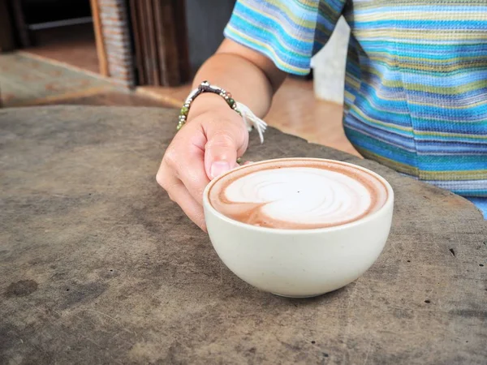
length the cup rim please
Measure in metres.
=> 0.113
Can I get the width of the white ceramic cup? Measure in metres.
=> 0.097
Give your best guess for how wide the beaded bracelet seen at (230, 102) is. Measure in metres.
=> 0.073
Need to know the nearer one: the beaded bracelet seen at (230, 102) or the hot chocolate.
=> hot chocolate
